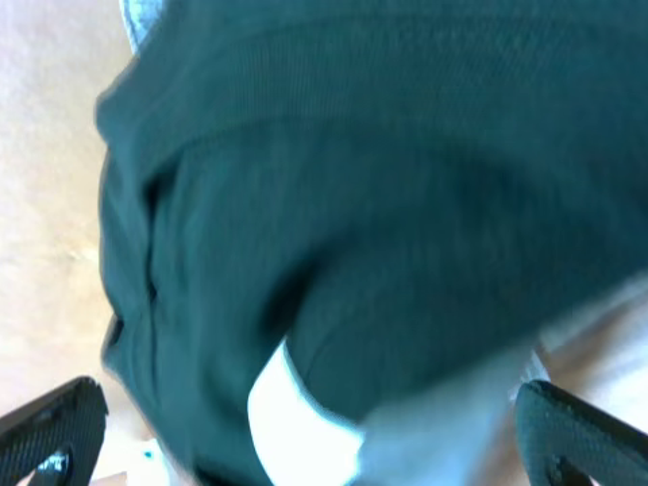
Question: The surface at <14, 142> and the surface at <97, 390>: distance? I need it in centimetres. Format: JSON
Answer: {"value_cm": 28.8}

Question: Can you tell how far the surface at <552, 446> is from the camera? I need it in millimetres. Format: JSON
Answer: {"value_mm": 83}

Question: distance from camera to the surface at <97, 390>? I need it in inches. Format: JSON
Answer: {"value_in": 3.6}

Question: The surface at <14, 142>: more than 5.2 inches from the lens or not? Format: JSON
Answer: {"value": true}

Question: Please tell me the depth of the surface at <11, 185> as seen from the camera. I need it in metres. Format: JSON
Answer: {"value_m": 0.325}

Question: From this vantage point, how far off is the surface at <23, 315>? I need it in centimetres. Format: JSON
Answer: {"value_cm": 44.3}

